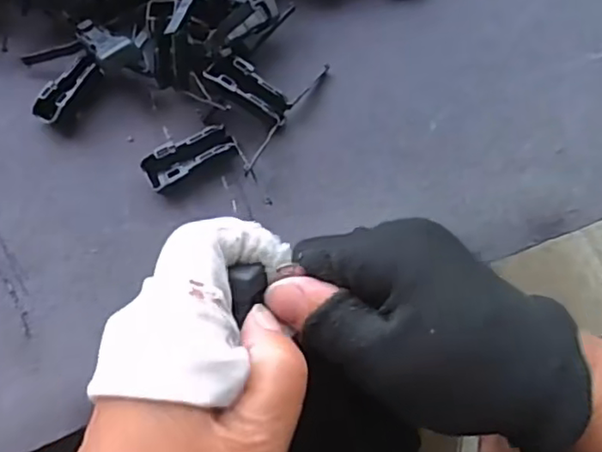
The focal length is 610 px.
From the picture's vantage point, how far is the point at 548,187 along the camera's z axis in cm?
31.0

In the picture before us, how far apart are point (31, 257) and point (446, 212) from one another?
0.686 ft

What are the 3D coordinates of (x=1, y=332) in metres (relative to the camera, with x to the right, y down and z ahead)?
(-0.139, 0.048, 0.294)

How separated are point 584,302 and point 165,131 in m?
0.673

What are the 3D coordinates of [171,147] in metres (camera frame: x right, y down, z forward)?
(-0.066, -0.041, 0.308)

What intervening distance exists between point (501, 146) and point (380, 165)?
66 millimetres

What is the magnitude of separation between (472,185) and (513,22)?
111 millimetres

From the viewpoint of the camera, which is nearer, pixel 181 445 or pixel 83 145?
pixel 181 445

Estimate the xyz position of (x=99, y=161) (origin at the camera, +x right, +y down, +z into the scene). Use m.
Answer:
(-0.108, -0.035, 0.326)

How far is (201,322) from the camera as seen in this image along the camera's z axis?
0.674ft

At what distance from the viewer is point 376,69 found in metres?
0.337

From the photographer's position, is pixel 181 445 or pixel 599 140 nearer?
pixel 181 445

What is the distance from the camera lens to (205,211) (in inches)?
12.26

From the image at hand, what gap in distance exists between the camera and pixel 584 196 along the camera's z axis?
1.007 feet

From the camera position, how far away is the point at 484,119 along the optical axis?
0.325 m

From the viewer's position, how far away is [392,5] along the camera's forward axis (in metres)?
0.353

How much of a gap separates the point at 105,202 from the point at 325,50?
14.8 cm

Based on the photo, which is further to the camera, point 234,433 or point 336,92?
point 336,92

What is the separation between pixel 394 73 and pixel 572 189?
0.112 m

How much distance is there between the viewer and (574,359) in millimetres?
222

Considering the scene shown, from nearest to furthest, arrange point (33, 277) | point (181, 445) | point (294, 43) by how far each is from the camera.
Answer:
point (181, 445) → point (33, 277) → point (294, 43)

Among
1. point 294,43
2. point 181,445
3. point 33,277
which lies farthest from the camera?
point 294,43

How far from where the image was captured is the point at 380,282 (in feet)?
0.745
